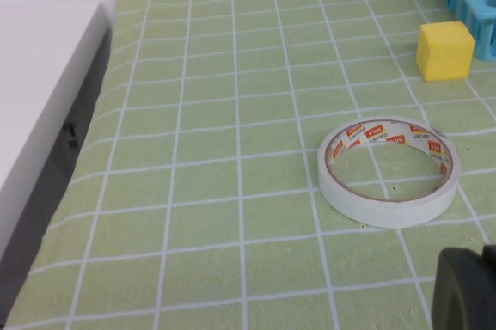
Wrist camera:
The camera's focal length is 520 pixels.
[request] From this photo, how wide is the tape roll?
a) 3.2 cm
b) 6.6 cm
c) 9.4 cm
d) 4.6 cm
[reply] c
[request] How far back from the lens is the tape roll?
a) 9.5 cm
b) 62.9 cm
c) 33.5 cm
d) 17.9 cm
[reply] c
